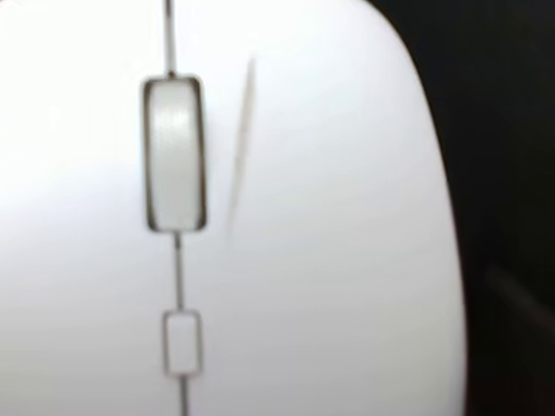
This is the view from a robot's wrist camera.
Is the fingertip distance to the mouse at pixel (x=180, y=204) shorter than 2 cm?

no

